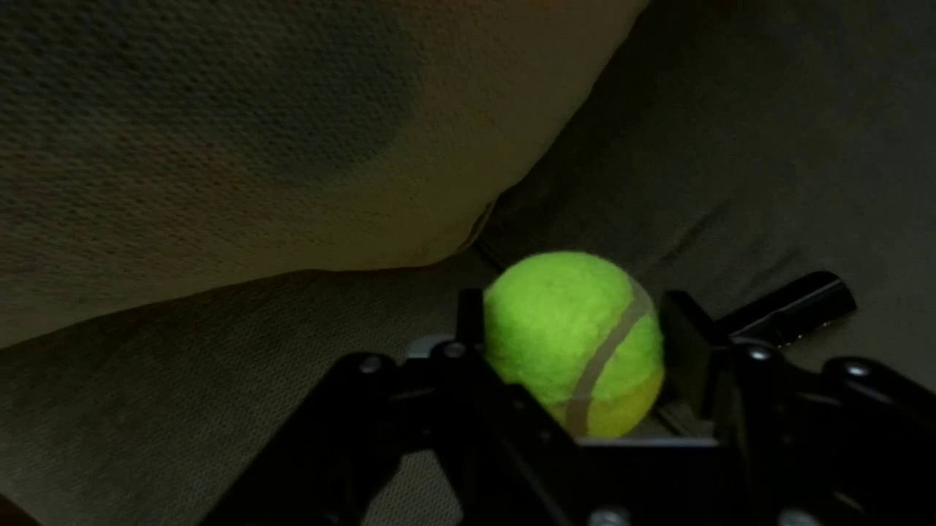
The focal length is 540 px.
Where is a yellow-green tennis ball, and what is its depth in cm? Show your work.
Location: (573, 337)
Endpoints: (501, 275), (654, 399)
Apparent span = √((654 − 501)² + (399 − 275)²) = 197 px
Real span ≈ 5.9 cm
Distance from the camera = focal length × real span ÷ apparent span = 540 × 5.9 ÷ 197 = 16.2 cm
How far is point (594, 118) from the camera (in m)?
0.456
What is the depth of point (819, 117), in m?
0.442
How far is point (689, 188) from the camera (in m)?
0.466
